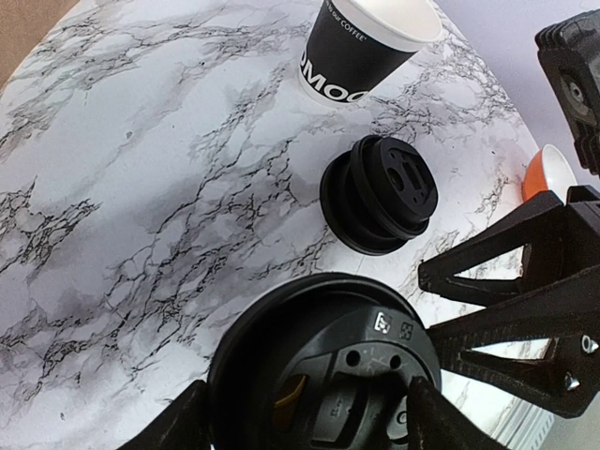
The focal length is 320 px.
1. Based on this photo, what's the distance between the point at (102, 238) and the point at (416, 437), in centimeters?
20.1
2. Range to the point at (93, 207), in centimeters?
17.9
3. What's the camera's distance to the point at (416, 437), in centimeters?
7.8
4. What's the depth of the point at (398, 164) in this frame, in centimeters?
23.2
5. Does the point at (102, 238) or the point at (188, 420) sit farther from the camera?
point at (102, 238)
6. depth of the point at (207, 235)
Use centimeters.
20.4
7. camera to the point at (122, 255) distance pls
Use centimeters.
18.0
